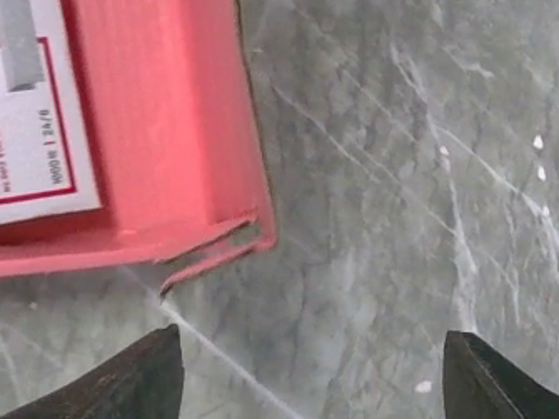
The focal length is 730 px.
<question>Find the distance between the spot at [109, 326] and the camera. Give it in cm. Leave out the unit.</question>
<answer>22.1</answer>
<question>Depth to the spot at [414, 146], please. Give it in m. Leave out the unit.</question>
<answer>0.241</answer>
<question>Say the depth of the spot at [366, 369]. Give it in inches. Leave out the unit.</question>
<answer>9.2</answer>
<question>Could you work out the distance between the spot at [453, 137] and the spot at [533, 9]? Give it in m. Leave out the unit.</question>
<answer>0.055</answer>
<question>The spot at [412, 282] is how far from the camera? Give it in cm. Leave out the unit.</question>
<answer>23.8</answer>
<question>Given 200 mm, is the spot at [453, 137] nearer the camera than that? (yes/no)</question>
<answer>no</answer>
